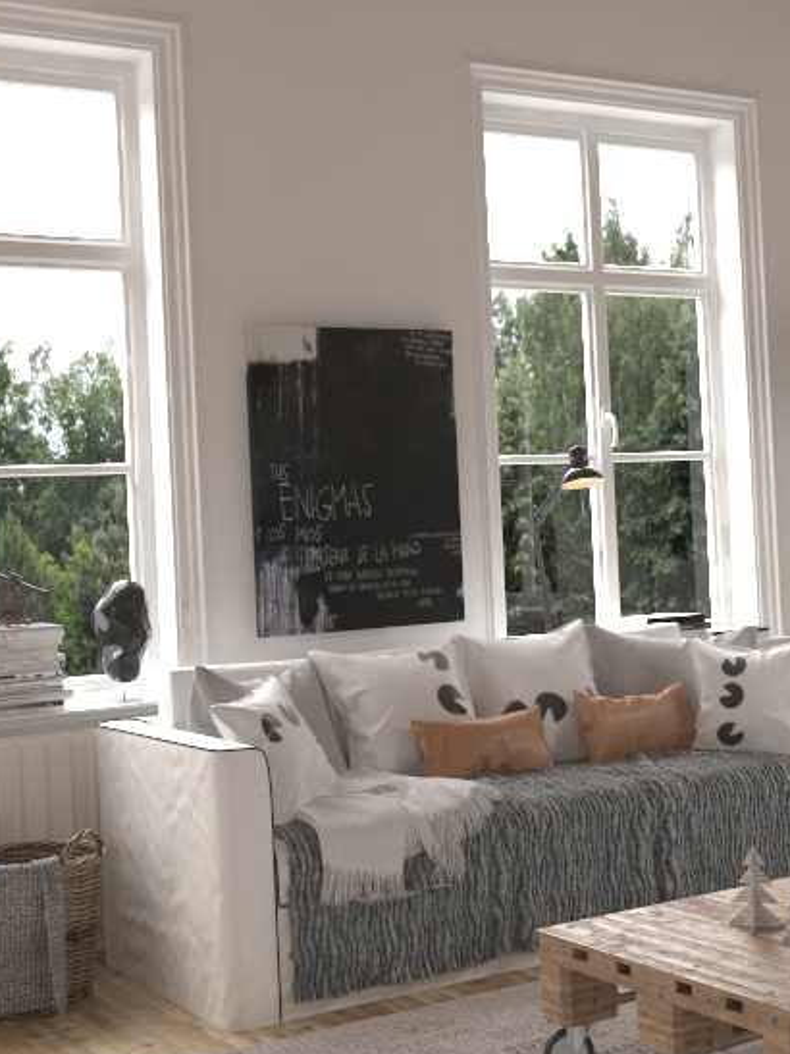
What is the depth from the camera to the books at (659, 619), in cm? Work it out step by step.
Opposite edges: (621, 622), (709, 620)
Physical size across the view ≈ 30.0 cm
Size in pixels = sqrt((709 - 621)^2 + (622 - 620)^2) = 88 px
Focal length ≈ 1710 px
Depth = focal length * physical size / size in pixels = 1710 * 30.0 / 88 = 583.0 cm
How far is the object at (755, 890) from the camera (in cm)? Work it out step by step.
Opposite edges: (751, 845), (729, 926)
Physical size across the view ≈ 16.5 cm
Size in pixels = sqrt((751 - 729)^2 + (926 - 845)^2) = 84 px
Depth = focal length * physical size / size in pixels = 1710 * 16.5 / 84 = 335.9 cm
